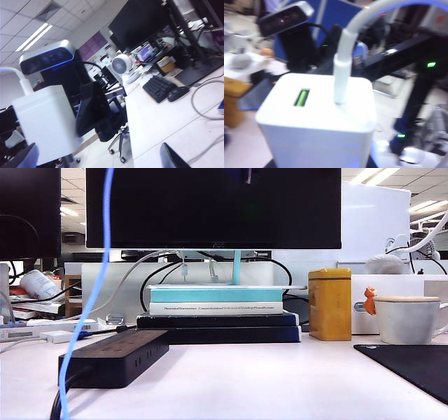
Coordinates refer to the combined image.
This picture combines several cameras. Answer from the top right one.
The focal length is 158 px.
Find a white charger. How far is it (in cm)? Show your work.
Location: (316, 119)
Edges: (255, 120), (376, 120)
Span in pixels = 376 - 255 = 121 px
Real span ~ 4.3 cm
Depth = focal length * real span / span in pixels = 158 * 4.3 / 121 = 5.6 cm
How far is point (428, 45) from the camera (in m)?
0.38
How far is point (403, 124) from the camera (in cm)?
51.9
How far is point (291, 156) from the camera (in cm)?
6.9
